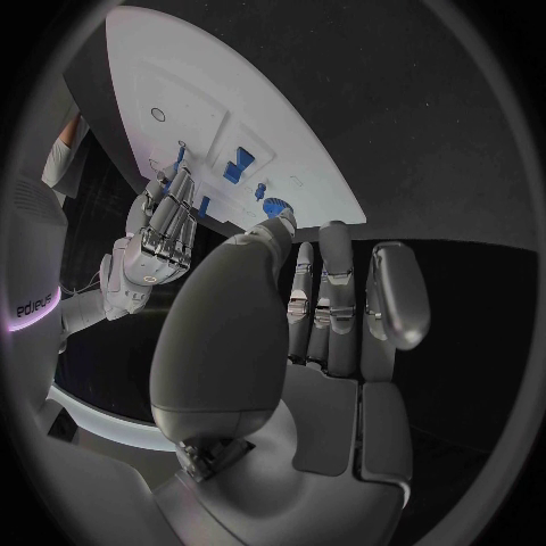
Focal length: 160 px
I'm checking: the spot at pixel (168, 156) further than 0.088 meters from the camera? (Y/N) Y
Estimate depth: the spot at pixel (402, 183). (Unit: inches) The distance between the lens and the spot at pixel (402, 183) is 5.4 inches.
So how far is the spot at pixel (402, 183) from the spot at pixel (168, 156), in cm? From the spot at pixel (402, 183) to the spot at pixel (168, 156) it is 34.2 centimeters.
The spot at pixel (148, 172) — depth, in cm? The spot at pixel (148, 172) has a depth from the camera of 26.4 centimeters.
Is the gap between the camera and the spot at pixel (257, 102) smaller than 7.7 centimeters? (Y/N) N
